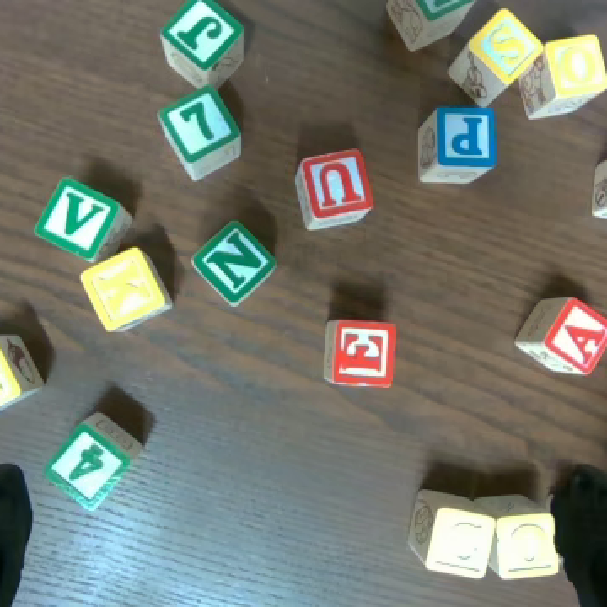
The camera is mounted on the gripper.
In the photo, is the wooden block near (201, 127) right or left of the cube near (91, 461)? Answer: right
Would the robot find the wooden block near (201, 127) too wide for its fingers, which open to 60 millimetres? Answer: no
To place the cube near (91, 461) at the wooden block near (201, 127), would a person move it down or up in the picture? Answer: up
